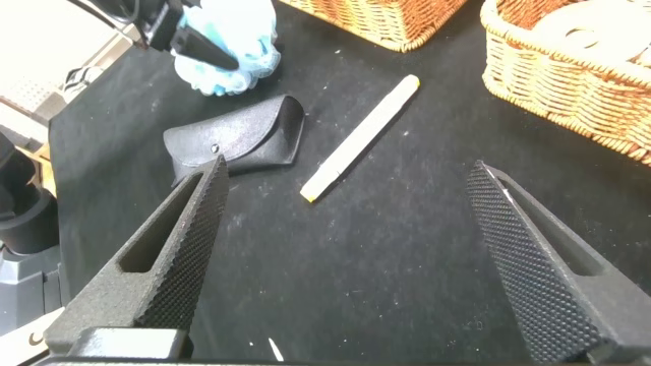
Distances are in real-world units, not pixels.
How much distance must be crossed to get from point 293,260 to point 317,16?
33.1 cm

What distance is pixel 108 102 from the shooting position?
0.591 meters

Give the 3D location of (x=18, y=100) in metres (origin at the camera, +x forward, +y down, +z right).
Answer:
(2.262, -0.597, -2.105)

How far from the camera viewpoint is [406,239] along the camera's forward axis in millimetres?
251

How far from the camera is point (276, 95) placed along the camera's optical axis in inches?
15.83

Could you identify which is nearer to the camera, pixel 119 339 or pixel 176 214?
pixel 119 339

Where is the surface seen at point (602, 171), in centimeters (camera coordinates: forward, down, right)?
(21.5, -1.0, 18.4)

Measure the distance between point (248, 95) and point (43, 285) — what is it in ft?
1.292

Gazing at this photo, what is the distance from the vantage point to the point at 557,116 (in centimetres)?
24.0

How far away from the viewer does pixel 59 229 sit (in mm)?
465

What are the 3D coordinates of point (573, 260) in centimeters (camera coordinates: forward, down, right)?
(8.1, 1.8, 6.2)

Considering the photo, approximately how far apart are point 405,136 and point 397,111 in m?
0.030

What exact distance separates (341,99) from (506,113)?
6.24 inches

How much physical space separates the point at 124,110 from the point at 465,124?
0.533m

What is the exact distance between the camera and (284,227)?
305 millimetres

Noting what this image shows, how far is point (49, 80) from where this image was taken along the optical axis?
2246 millimetres

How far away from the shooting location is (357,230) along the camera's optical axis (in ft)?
0.894

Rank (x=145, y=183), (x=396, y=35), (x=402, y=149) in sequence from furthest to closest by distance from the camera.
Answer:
1. (x=145, y=183)
2. (x=396, y=35)
3. (x=402, y=149)

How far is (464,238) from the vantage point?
0.233 m

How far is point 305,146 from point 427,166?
0.127 metres

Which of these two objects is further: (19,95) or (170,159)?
(19,95)

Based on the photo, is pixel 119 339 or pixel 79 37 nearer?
pixel 119 339

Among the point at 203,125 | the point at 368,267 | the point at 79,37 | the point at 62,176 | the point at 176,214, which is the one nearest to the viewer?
the point at 176,214
